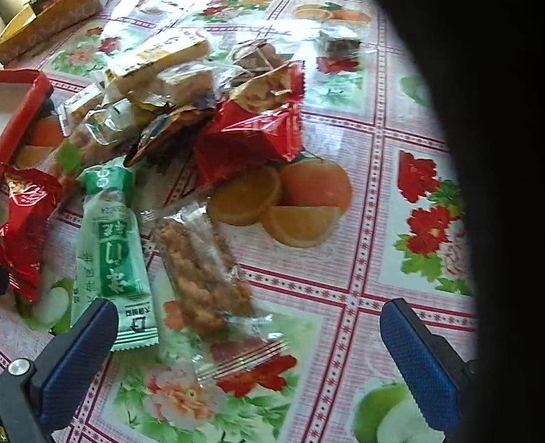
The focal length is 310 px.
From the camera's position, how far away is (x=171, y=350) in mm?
148

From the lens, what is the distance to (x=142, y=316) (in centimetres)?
14.7

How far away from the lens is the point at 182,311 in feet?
0.512

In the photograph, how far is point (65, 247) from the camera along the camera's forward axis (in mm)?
179

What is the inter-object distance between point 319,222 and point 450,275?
0.084 meters

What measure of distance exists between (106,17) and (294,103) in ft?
1.012

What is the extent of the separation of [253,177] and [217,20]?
230 millimetres

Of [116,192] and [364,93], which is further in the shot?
[364,93]

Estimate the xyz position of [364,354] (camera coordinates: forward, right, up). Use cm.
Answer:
(14.2, 4.7, -6.6)

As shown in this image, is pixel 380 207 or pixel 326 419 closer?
pixel 326 419

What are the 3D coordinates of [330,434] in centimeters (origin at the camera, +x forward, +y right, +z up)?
(12.4, 3.0, -10.3)

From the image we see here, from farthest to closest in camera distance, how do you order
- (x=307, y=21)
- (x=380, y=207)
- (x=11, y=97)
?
(x=307, y=21) > (x=11, y=97) > (x=380, y=207)

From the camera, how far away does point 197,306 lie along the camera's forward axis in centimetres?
14.5

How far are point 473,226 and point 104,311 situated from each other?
0.657ft

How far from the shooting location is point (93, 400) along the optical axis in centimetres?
13.3

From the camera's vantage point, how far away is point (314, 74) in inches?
9.39

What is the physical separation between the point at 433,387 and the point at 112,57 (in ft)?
1.191

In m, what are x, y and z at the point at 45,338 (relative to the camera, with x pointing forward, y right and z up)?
(0.149, -0.142, -0.076)

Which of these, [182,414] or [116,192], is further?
[116,192]

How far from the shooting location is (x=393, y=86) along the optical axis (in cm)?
22.8

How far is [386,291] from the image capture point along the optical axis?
6.11 inches

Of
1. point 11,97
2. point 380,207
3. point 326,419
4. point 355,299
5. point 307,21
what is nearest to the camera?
point 326,419

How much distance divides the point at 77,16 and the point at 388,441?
1.636 ft
